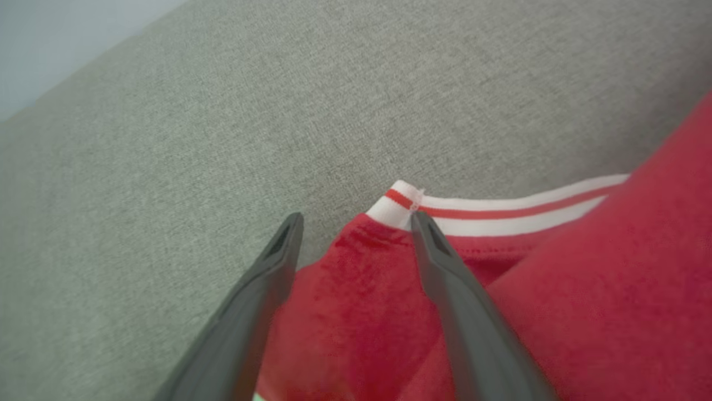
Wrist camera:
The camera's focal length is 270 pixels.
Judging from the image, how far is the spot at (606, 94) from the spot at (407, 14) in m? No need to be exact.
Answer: 0.10
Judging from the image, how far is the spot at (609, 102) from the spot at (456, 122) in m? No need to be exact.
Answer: 0.07
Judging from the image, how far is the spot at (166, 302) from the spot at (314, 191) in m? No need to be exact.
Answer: 0.08
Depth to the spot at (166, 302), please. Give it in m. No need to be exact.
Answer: 0.11
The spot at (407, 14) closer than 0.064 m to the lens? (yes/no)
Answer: No
